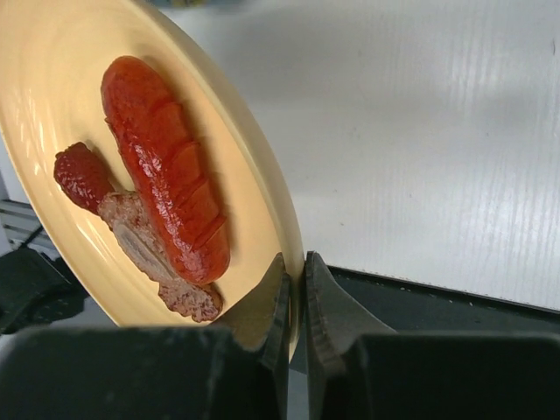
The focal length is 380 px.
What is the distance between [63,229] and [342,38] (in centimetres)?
22.5

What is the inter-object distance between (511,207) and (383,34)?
0.474ft

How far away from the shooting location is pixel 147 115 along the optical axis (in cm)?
13.7

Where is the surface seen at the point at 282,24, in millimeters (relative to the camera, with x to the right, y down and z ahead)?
(2, -142, 289)

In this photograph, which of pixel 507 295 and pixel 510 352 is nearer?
pixel 510 352

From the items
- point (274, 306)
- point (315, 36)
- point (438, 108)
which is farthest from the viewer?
point (315, 36)

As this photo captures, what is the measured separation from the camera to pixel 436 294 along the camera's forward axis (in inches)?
11.56

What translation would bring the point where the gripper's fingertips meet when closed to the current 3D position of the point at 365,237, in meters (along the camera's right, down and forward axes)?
(0.063, 0.004, 0.159)

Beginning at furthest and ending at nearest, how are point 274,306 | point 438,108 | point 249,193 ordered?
1. point 438,108
2. point 249,193
3. point 274,306

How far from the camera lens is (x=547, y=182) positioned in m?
0.226

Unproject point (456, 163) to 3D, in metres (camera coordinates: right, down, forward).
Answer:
(0.121, -0.032, 0.252)

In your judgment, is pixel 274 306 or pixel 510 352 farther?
pixel 274 306

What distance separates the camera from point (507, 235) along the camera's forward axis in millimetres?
248

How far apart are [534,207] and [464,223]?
0.146ft

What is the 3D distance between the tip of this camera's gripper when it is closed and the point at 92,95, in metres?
0.123

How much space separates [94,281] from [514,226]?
278mm

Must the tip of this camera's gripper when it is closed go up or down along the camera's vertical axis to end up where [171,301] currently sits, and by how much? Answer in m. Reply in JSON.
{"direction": "down", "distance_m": 0.029}

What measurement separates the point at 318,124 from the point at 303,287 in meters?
0.216

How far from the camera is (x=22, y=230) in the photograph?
658 mm

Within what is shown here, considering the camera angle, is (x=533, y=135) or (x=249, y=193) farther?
(x=533, y=135)

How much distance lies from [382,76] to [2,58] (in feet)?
0.710

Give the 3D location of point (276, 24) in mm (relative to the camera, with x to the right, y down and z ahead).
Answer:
(-3, -142, 291)

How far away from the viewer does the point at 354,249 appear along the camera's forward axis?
1.042ft

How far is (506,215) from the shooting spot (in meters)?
0.245

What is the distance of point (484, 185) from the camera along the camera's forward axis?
0.246m

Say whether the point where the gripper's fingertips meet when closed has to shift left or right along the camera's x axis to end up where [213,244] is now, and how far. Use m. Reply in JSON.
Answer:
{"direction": "left", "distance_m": 0.035}

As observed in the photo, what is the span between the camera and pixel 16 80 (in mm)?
191
